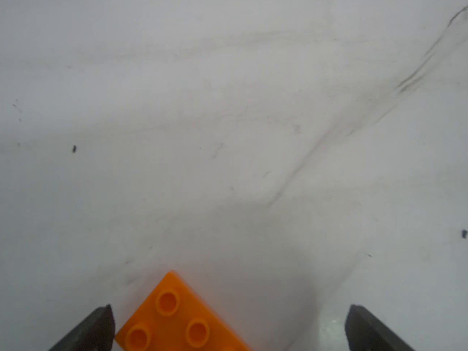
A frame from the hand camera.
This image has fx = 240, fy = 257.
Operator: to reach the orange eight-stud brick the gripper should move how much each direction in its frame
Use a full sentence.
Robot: The gripper-frame move from the fingertips to the orange eight-stud brick is 19 mm left, 5 mm down and 5 mm back.
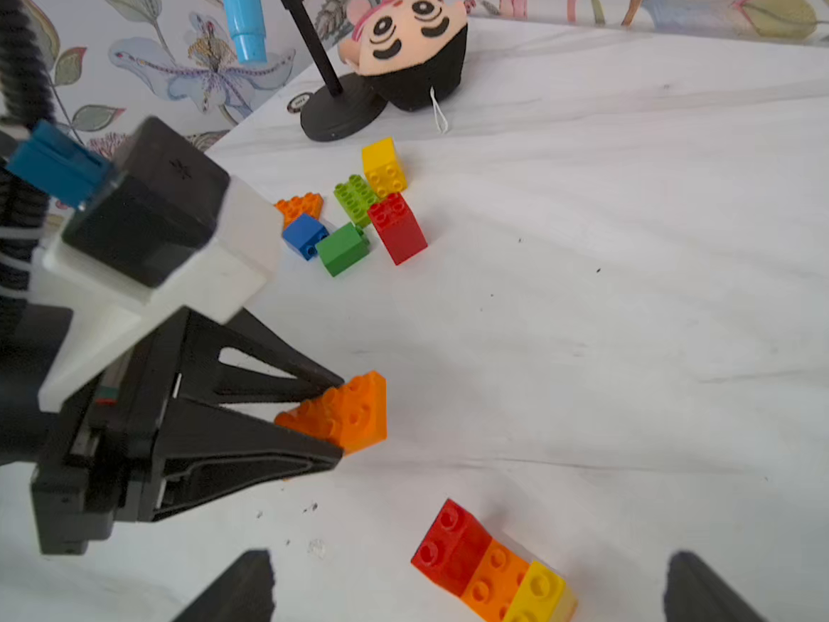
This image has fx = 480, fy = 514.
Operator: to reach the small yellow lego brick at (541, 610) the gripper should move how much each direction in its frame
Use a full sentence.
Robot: The gripper-frame move from the fingertips to the small yellow lego brick at (541, 610) is 29 mm right, 98 mm down and 61 mm forward.
